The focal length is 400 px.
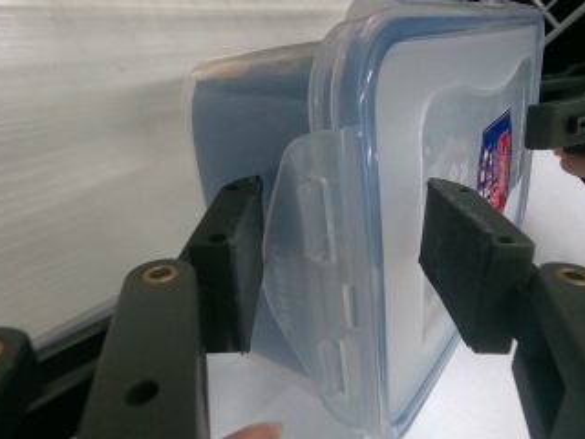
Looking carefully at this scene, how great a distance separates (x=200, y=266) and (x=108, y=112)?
136 millimetres

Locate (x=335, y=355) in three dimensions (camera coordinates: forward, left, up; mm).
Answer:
(111, -12, -39)

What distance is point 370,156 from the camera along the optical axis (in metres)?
0.09

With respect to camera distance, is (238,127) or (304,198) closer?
(304,198)

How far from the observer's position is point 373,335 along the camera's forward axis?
3.99 inches

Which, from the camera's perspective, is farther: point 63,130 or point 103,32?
point 103,32

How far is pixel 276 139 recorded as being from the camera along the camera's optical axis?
109mm

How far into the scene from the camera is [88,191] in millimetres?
160

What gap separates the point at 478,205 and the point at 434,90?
0.166ft

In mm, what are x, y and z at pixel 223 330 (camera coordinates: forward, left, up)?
(82, 14, -23)

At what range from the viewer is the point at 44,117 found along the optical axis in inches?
6.58

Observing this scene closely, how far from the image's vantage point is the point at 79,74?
0.19 meters

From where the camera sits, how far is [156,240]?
0.533ft

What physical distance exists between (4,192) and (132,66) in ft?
0.30

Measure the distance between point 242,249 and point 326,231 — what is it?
23 mm

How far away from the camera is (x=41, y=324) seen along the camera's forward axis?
0.425ft

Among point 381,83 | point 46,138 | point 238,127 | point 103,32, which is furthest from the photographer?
point 103,32

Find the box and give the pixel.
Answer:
(443,110)
